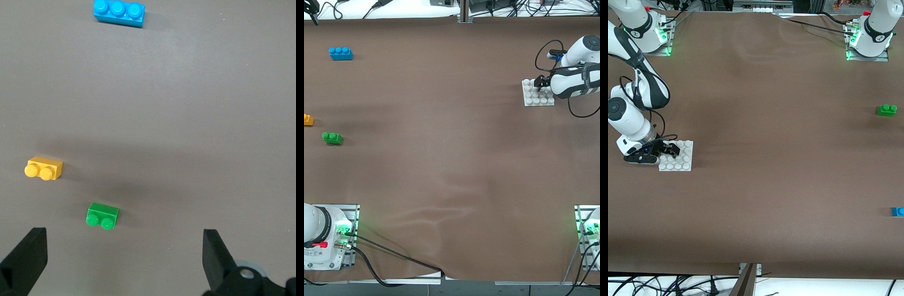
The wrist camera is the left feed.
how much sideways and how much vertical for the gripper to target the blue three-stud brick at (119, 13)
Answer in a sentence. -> The gripper is lined up with the blue three-stud brick at (119, 13) once it moves 3.4 cm left and 25.9 cm up.
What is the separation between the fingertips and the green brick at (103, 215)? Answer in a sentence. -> The green brick at (103, 215) is located 41.6 cm from the end effector's fingertips.
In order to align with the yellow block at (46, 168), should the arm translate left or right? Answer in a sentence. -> From the hand's current position, the yellow block at (46, 168) is to the left.
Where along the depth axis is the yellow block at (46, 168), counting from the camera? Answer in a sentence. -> The yellow block at (46, 168) is at a depth of 53.8 cm.
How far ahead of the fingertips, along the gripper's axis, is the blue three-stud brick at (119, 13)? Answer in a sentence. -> In the pointing direction, the distance still to close between the jaws and the blue three-stud brick at (119, 13) is 35.0 cm.
